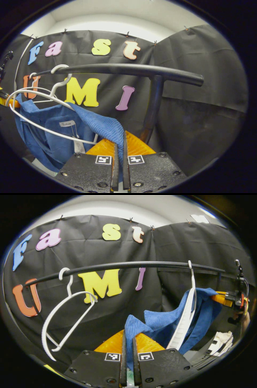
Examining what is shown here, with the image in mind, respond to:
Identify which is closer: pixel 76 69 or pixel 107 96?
pixel 76 69

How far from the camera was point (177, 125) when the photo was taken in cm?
55.9

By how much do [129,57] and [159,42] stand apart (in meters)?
0.486

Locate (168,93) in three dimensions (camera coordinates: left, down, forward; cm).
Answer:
(-36.5, -3.0, 70.0)

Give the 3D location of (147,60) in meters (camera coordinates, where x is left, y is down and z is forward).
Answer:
(-0.245, -0.487, 0.934)

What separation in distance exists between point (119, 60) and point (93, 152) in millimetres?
892

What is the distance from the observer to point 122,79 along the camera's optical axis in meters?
0.856

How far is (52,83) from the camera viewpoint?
1.841 feet

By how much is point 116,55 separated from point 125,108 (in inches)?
25.48

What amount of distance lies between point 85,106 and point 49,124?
674 mm

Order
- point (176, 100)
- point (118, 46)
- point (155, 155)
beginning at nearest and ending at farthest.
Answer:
1. point (155, 155)
2. point (176, 100)
3. point (118, 46)

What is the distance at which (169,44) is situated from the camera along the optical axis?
0.657 m

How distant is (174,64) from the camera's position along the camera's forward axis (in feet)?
2.062

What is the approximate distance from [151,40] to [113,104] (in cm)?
111.2

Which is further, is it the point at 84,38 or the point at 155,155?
the point at 84,38

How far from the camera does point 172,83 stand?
0.668 m

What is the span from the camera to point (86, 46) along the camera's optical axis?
0.669m

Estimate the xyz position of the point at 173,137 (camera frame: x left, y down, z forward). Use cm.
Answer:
(-38.8, 37.5, 56.0)

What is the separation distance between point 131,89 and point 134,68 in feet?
2.566

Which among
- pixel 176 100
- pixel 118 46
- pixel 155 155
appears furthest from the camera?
pixel 118 46

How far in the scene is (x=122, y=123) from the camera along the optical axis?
912mm

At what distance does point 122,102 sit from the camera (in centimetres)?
88.7
